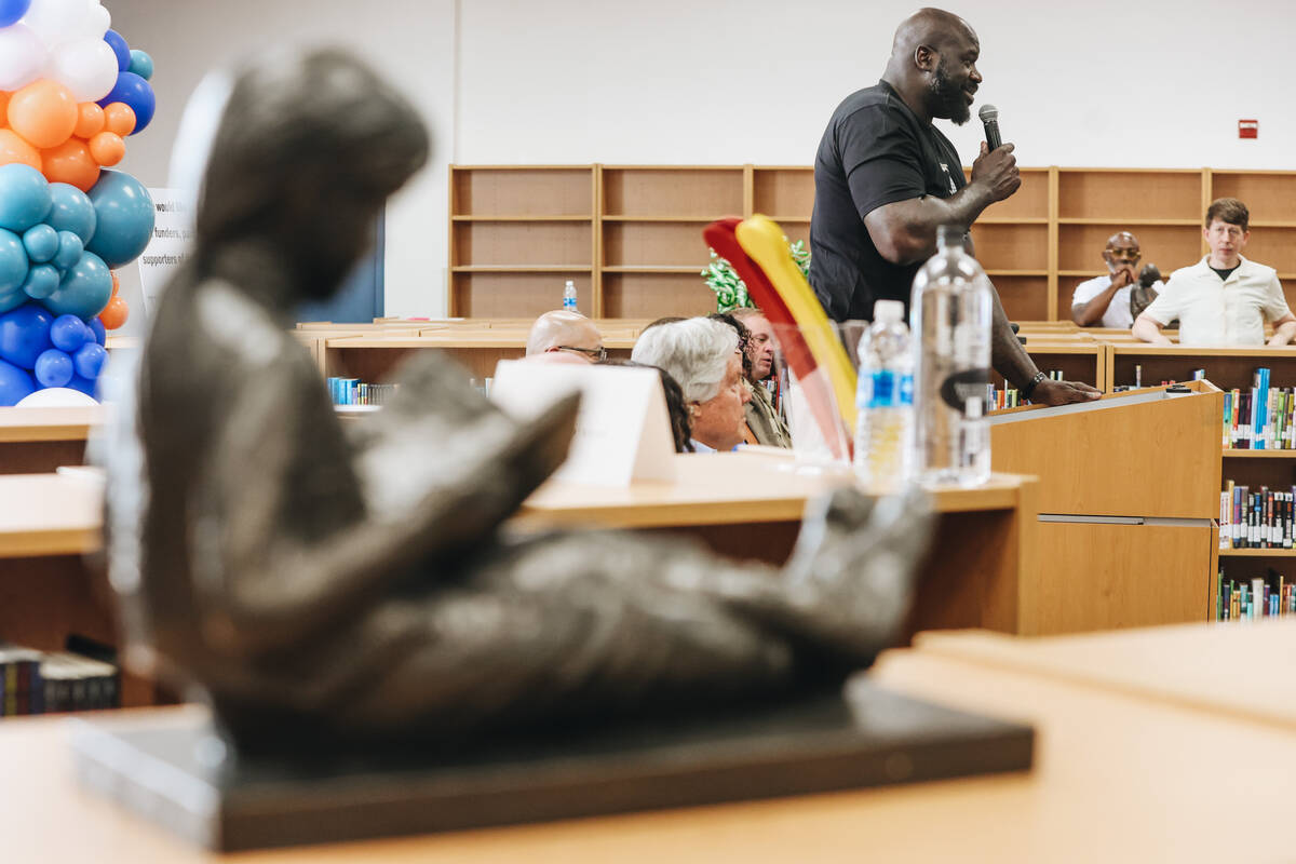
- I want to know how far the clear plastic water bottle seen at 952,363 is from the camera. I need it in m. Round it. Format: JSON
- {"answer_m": 2.9}
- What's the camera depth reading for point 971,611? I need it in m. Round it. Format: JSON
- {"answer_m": 3.0}
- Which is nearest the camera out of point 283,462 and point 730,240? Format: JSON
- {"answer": "point 283,462"}
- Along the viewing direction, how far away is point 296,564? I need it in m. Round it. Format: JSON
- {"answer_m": 1.8}
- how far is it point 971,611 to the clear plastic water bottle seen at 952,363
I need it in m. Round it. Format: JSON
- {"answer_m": 0.4}
